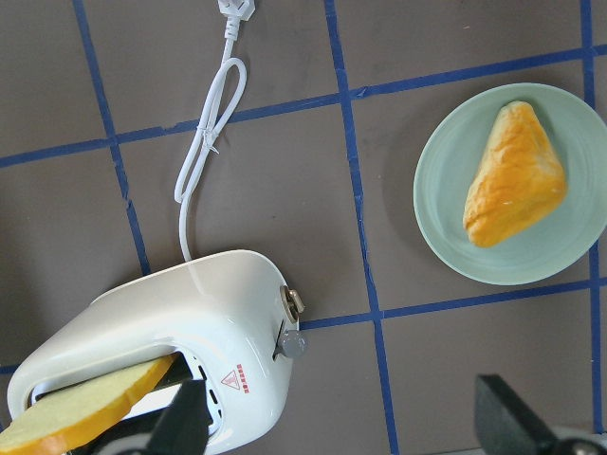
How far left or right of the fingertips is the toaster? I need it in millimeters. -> left by 76mm
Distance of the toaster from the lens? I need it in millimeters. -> 338mm
